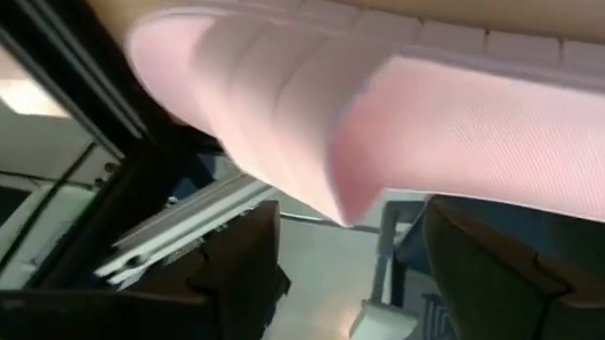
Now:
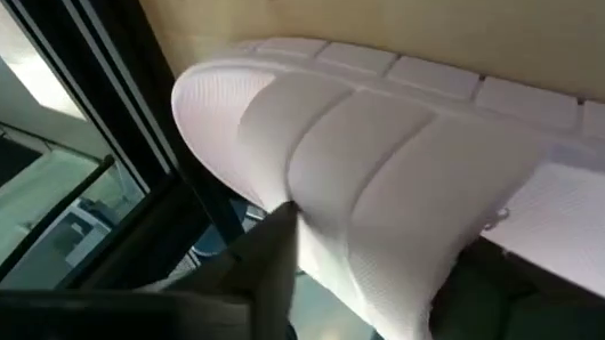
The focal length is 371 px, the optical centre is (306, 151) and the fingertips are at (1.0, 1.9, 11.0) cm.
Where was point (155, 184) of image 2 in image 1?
[129, 150]
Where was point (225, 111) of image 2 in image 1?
[175, 54]
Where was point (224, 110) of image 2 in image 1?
[174, 53]
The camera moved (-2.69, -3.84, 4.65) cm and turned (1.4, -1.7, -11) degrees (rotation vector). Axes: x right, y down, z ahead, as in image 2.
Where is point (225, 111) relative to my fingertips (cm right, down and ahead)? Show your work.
Match in image 1: (175, 54)
Lens distortion: small
Corrected for the turn = (175, 54) rotated by (-1.4, 1.7, 11) degrees = (208, 43)
Shift in y = 43 - 111 = -68 px
Pixels from centre = 43 - 151 = -108 px
Depth = (focal length × move down - pixels from centre × move ahead) / shift = (371 × (-3.84) - (-108) × 4.65) / (-68) = (-1424.64 - (-502.2)) / (-68) = -922.44 / (-68) = 13.6 cm
Right of the camera = (x - centre x) × depth / focal length = (225 - 306) × 13.6 / 371 = -3.0 cm
Down from the camera = (y - centre y) × depth / focal length = (111 - 151) × 13.6 / 371 = -1.5 cm
From the fingertips = (right, down, depth) - fingertips = (-3.0, -1.5, 13.6) - (1.0, 1.9, 11.0) = (-4.0, -3.4, 2.6) cm
Between the fingers? no
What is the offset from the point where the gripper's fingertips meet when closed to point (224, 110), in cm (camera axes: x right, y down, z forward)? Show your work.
Match in image 1: (174, 53)
Lens distortion: small
Corrected for the turn = (174, 53) rotated by (-1.4, 1.7, 11) degrees = (207, 42)
Shift in y = 42 - 110 = -68 px
Pixels from centre = 42 - 151 = -109 px
Depth = (focal length × move down - pixels from centre × move ahead) / shift = (371 × (-3.84) - (-109) × 4.65) / (-68) = (-1424.64 - (-506.85)) / (-68) = -917.79 / (-68) = 13.5 cm
Right of the camera = (x - centre x) × depth / focal length = (224 - 306) × 13.5 / 371 = -3.0 cm
Down from the camera = (y - centre y) × depth / focal length = (110 - 151) × 13.5 / 371 = -1.5 cm
From the fingertips = (right, down, depth) - fingertips = (-3.0, -1.5, 13.5) - (1.0, 1.9, 11.0) = (-4.0, -3.4, 2.5) cm
Between the fingers? no
